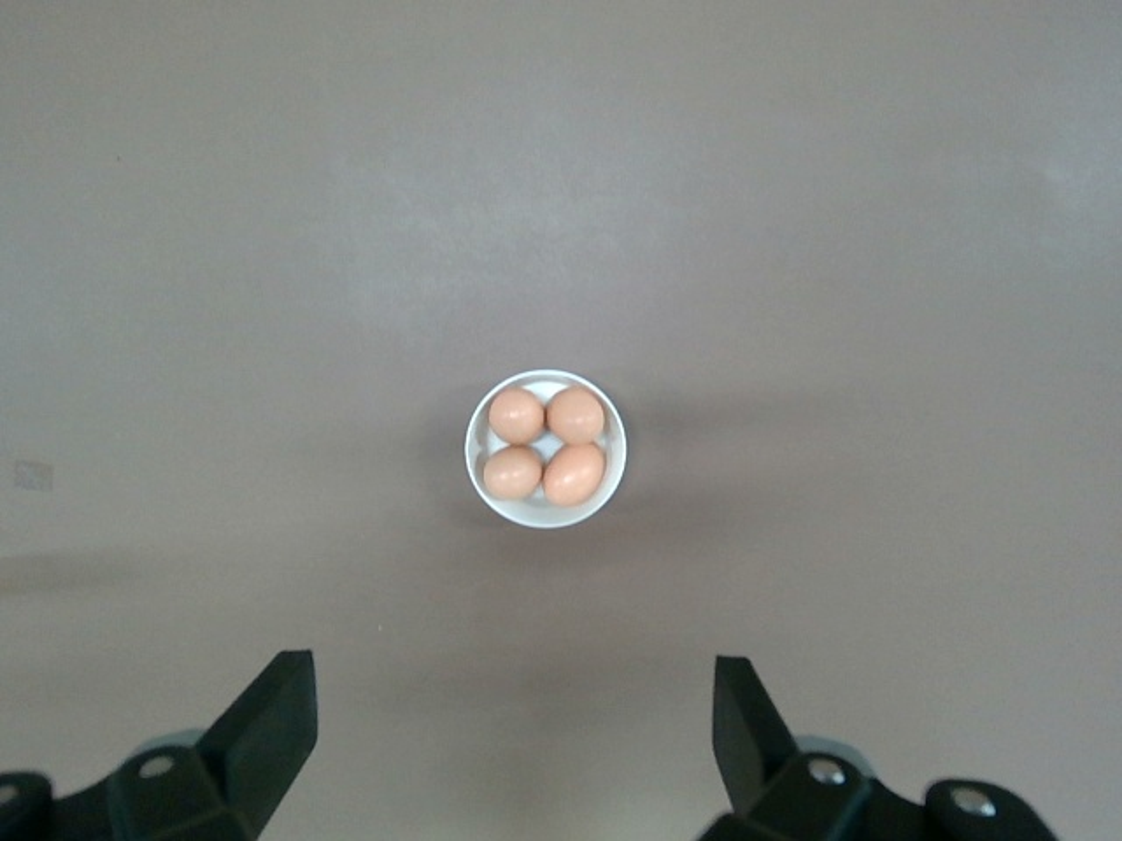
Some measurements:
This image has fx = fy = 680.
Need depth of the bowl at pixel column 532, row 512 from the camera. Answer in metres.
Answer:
About 0.518 m.
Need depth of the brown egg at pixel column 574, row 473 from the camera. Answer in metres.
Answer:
About 0.505 m.
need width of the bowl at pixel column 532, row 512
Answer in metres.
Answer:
About 0.122 m.
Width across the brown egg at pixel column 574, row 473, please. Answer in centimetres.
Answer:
About 4.3 cm.
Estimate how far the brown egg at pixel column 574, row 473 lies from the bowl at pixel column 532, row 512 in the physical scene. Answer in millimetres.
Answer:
About 46 mm.
